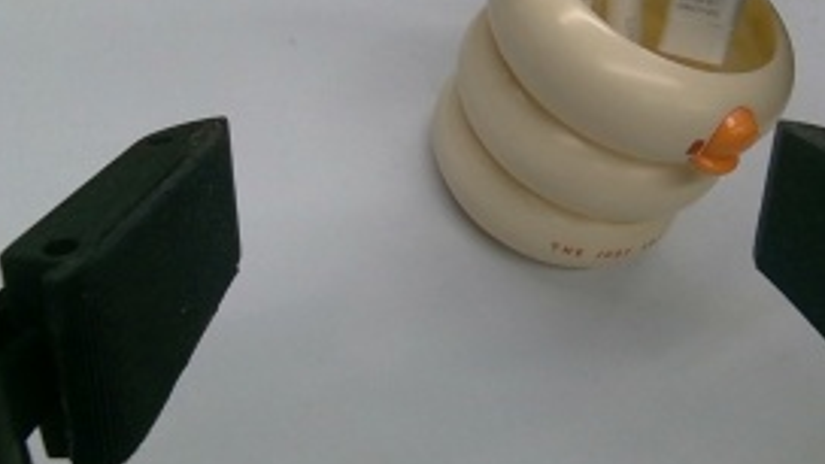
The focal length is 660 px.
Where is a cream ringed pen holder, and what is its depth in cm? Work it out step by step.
Position in the image: (589, 128)
Edge pixels: (487, 8), (714, 180)
Size in pixels = sqrt((714 - 487)**2 + (180 - 8)**2) = 285 px
Actual size ~ 8.9 cm
Depth = focal length * actual size / size in pixels = 660 * 8.9 / 285 = 20.6 cm
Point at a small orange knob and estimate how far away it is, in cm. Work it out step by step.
Position in the image: (717, 156)
Edge pixels: (699, 169), (753, 120)
Size in pixels = sqrt((753 - 699)**2 + (169 - 120)**2) = 73 px
Actual size ~ 2.0 cm
Depth = focal length * actual size / size in pixels = 660 * 2.0 / 73 = 18.1 cm
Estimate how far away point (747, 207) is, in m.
0.30
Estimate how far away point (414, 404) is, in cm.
20.0
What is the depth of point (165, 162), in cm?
8.5
